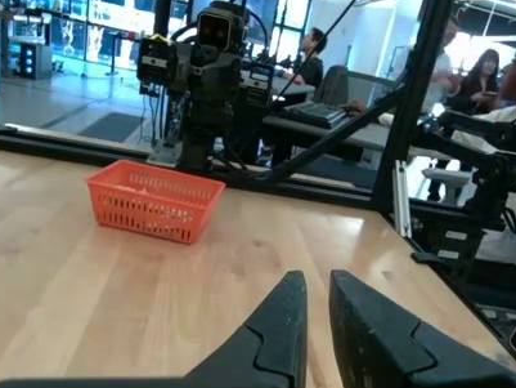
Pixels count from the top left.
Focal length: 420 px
Distance from the fingertips to the bin at <155, 199>: 40.2 cm.
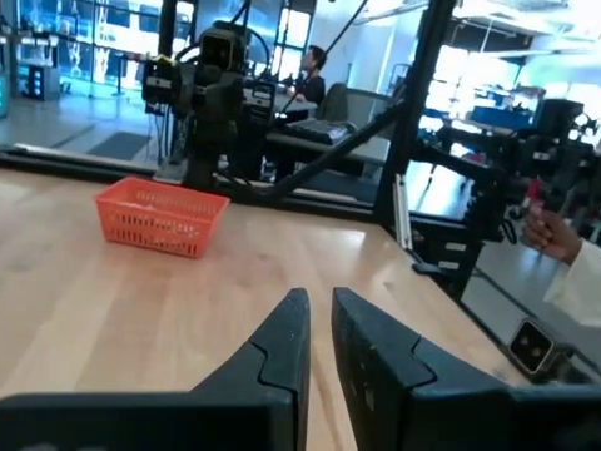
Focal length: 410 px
Distance from the fingertips to the bin at <163, 216>: 40.1 cm.
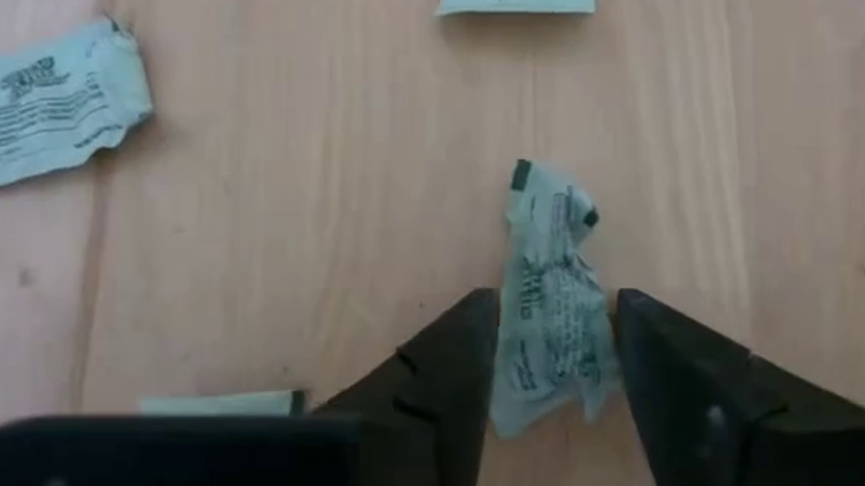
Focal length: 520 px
Distance from the fingertips to the crumpled sachet at <551, 275>: 0.7 cm.
